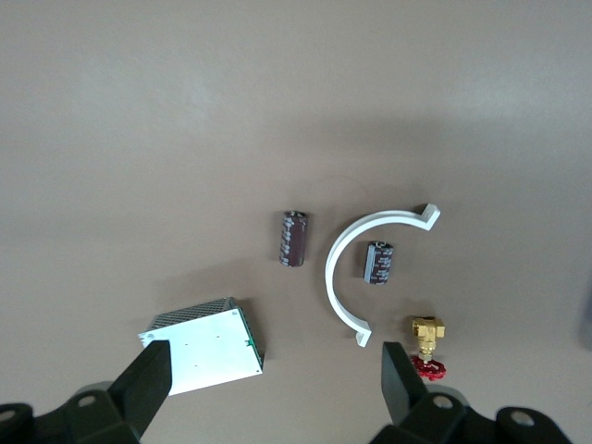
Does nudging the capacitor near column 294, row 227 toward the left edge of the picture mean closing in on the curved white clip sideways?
No
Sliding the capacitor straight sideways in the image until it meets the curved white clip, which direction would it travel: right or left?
Right
